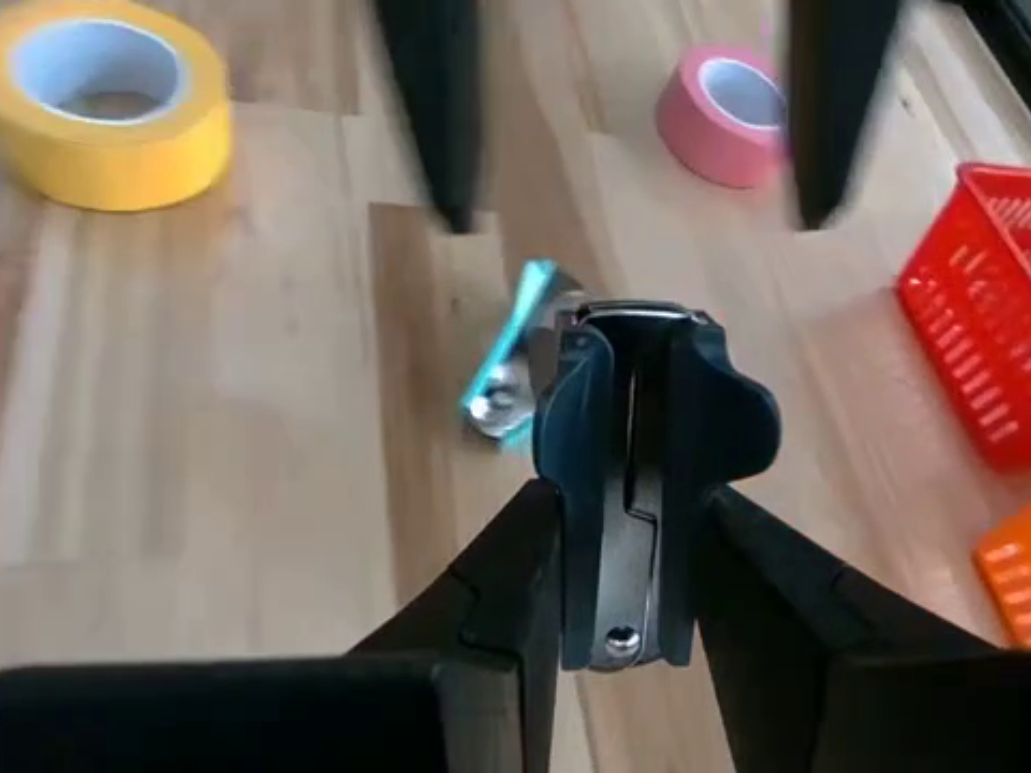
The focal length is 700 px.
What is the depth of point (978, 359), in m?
0.260
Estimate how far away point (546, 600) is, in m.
0.077
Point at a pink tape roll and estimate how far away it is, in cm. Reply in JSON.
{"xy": [718, 114], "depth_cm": 28.0}
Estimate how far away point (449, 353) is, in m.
0.214
